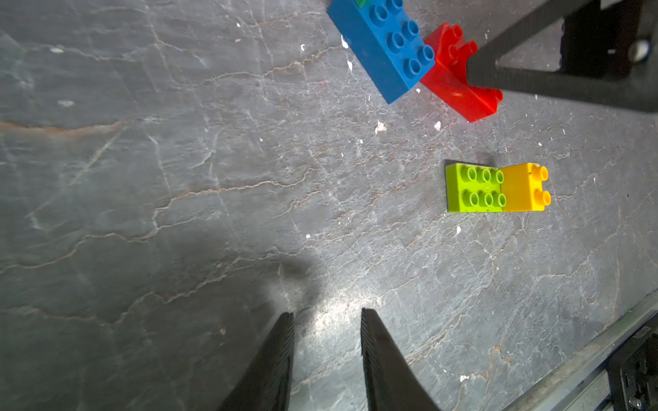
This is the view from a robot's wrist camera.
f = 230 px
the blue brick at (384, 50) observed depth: 13 cm
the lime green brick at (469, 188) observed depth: 16 cm
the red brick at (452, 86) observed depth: 16 cm
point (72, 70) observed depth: 9 cm
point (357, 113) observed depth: 14 cm
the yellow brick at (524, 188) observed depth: 16 cm
